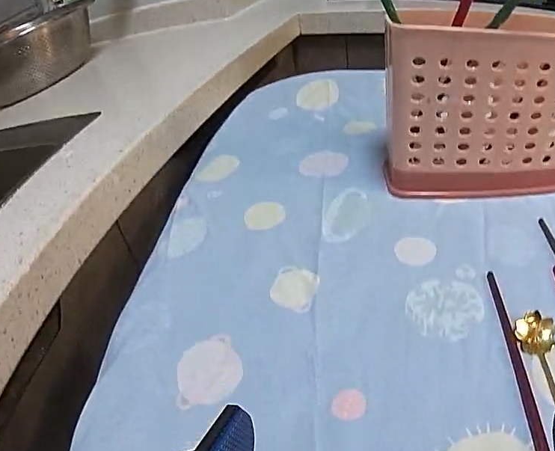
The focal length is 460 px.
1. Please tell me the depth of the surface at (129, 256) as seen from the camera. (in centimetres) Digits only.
42.9
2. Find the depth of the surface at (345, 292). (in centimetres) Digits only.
29.7
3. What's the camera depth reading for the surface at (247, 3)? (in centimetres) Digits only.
83.0
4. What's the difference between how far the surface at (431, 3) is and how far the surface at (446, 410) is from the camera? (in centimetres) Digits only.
48.5
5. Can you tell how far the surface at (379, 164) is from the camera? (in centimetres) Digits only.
40.9
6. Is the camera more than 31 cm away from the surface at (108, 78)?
yes
